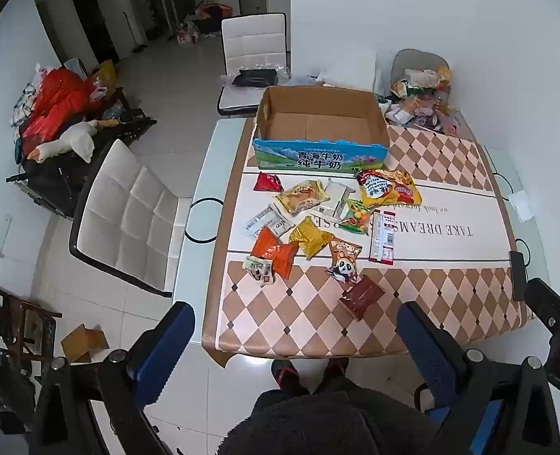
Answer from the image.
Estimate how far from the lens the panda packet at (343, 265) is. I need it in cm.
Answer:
Close to 52.7 centimeters.
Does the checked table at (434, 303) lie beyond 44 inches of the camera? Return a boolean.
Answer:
False
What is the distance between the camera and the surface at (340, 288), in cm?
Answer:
Its depth is about 51.5 centimeters.
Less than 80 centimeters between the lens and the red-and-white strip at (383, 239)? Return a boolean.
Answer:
True
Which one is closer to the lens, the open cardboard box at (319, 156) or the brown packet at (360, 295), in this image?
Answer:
The brown packet is closest.
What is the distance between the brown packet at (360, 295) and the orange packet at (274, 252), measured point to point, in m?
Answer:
0.213 meters
